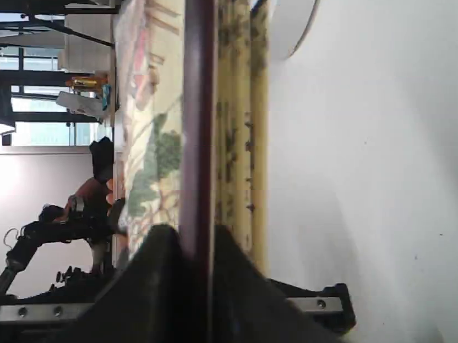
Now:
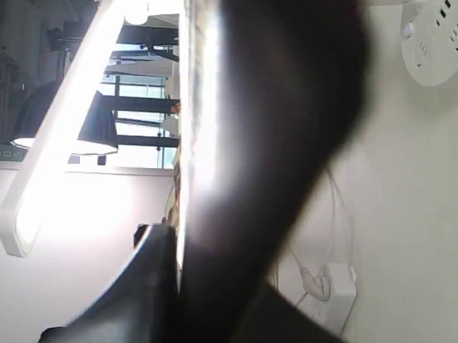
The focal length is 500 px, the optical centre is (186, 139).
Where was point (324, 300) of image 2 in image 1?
hidden
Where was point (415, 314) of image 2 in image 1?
hidden
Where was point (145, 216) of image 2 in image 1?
[52, 196]
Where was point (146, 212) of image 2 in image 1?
[53, 191]
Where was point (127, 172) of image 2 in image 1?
[29, 151]
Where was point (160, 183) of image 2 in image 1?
[66, 160]
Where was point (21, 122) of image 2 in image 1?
out of view
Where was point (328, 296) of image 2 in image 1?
hidden
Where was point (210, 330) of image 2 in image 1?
on the gripper
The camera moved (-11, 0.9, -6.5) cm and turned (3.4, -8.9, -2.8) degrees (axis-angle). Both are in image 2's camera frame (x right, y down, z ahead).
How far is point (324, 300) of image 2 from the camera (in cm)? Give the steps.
In image 1: hidden, so can't triangulate
Depth by eye: about 70.2 cm
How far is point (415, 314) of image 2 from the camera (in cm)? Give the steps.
In image 1: hidden, so can't triangulate
Depth by eye: about 53.0 cm
